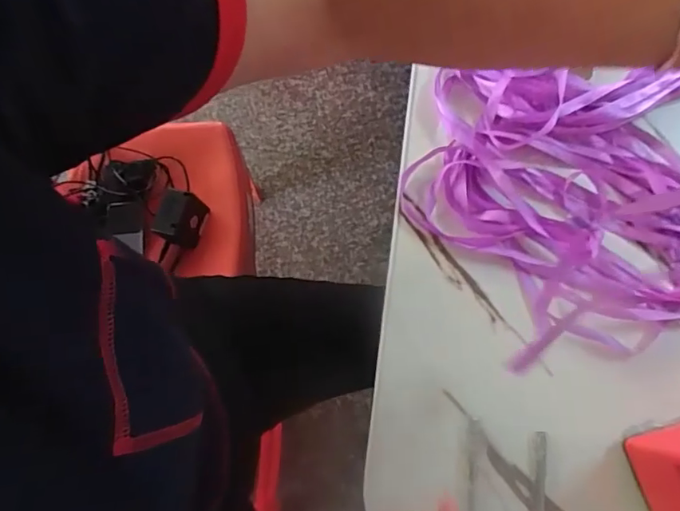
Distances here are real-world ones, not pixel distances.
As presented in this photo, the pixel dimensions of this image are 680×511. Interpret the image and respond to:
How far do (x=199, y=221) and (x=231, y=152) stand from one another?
138 mm

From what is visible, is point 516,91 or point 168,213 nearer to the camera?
point 516,91

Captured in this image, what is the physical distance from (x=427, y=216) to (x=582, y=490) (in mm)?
242

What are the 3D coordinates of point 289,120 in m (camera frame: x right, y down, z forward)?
(-0.131, -0.350, 1.316)

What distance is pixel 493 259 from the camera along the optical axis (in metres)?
0.425

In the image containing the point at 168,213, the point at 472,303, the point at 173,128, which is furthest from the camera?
the point at 173,128

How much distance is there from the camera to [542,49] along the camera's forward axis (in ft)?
0.808

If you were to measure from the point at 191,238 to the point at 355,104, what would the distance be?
668 millimetres

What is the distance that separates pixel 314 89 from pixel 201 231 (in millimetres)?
643

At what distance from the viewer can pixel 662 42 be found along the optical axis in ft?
0.711

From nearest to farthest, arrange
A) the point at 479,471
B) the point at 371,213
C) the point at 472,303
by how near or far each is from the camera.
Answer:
the point at 479,471 < the point at 472,303 < the point at 371,213

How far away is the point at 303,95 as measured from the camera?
1342mm

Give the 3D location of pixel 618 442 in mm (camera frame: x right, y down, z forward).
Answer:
(211, 142, 386)

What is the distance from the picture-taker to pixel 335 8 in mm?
238

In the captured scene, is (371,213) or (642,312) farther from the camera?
(371,213)

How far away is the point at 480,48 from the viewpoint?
25.5 cm

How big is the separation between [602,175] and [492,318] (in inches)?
6.42

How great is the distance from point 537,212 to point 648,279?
0.104 meters

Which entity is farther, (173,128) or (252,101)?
(252,101)

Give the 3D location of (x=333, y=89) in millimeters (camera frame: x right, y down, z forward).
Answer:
(-18, -438, 1345)

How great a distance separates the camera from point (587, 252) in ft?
1.399

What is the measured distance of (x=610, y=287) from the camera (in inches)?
16.42

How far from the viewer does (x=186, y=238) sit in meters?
0.845
